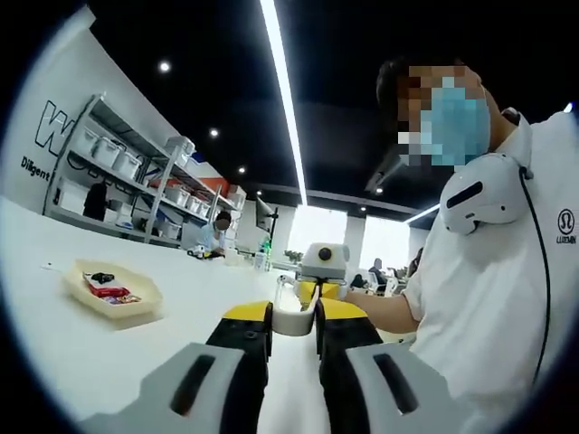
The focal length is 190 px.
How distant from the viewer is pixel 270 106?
8.015 ft

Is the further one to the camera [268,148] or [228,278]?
[268,148]

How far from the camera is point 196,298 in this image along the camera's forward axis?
0.389 meters

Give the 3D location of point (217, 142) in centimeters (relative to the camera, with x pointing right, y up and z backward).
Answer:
(-157.1, 153.9, -352.1)

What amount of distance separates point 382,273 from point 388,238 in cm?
162.1

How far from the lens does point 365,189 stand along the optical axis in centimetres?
461.5

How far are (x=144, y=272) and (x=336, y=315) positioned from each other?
22.29 inches

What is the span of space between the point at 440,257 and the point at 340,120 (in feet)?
9.319

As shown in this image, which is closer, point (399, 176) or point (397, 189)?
point (399, 176)

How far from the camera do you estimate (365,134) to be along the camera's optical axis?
9.023 feet

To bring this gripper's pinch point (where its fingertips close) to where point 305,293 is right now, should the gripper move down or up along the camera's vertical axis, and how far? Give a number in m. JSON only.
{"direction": "down", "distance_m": 0.037}

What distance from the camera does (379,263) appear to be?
4.744 m

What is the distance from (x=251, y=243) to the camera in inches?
207.58

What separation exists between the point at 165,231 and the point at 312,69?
3.043 metres

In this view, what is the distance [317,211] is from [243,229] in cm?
238.9

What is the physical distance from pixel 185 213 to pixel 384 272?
16.345ft

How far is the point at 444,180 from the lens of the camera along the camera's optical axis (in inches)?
127.82

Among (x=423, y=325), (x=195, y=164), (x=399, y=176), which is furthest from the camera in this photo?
(x=399, y=176)

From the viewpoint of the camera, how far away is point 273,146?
136.40 inches

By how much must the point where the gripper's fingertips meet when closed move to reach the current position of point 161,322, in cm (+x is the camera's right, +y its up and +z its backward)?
(-20.5, -11.5, -8.8)

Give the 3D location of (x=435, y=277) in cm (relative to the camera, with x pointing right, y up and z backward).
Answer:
(24.0, -10.2, -24.6)

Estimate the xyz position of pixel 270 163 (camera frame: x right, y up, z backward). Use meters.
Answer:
(-0.524, 1.195, -4.125)

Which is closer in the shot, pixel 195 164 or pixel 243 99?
pixel 243 99

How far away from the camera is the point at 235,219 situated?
4787 millimetres

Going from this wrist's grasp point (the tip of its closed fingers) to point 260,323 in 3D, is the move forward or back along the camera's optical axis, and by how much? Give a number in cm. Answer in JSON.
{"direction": "back", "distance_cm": 4.2}

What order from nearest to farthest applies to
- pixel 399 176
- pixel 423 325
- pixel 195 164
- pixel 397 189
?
pixel 423 325 < pixel 195 164 < pixel 399 176 < pixel 397 189

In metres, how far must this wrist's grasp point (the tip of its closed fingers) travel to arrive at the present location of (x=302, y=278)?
0.189
